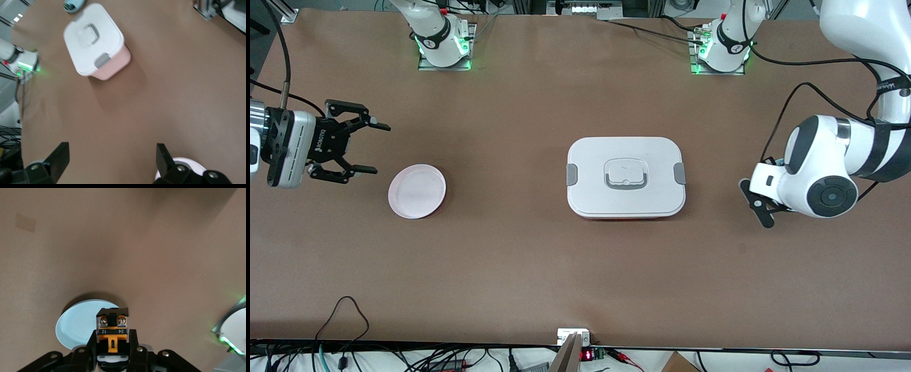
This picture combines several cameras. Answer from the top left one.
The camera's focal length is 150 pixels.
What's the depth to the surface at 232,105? About 47.2 cm.
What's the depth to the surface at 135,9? About 77.0 cm.
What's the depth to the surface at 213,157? About 45.9 cm.
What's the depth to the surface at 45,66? About 99.4 cm.
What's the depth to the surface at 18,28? About 135.6 cm.
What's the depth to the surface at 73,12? About 101.7 cm.
